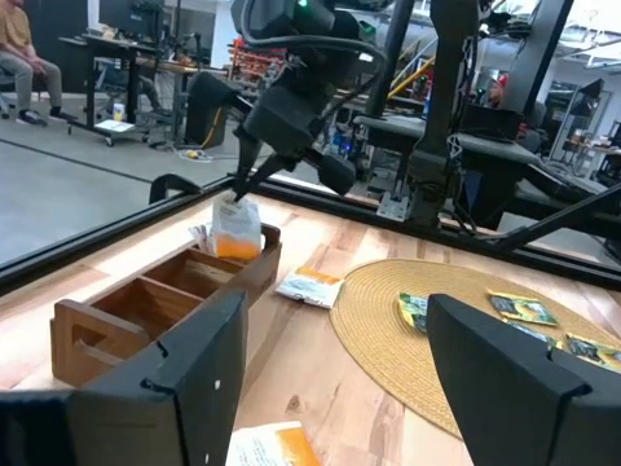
Given the surface at (25, 209) and the surface at (8, 324), return the one closer to the camera.
(a) the surface at (25, 209)
(b) the surface at (8, 324)
b
Judging from the image, how far is the surface at (186, 430) from the surface at (562, 87)?
(a) 139.2 inches
(b) 297.0 inches
(c) 203.3 inches
(d) 433.9 inches
c
Estimate depth: the surface at (264, 170).
(a) 35.7 inches
(b) 73.6 inches
(c) 17.4 inches
(d) 151.4 inches
c
The surface at (562, 87) — depth?
(a) 119.6 inches
(b) 168.2 inches
b
Determine the distance from the surface at (8, 324) to the surface at (554, 312).
(a) 26.4 inches
(b) 52.1 inches
a
Can you measure the surface at (556, 432) to the surface at (264, 170)?
(a) 15.8 inches
(b) 22.2 inches
a
Please report the distance between the lens and the surface at (556, 432).
(a) 2.4 inches
(b) 1.7 inches
a
Who is nearer to the camera, the surface at (554, 312) or the surface at (186, 430)?
(a) the surface at (186, 430)
(b) the surface at (554, 312)
a
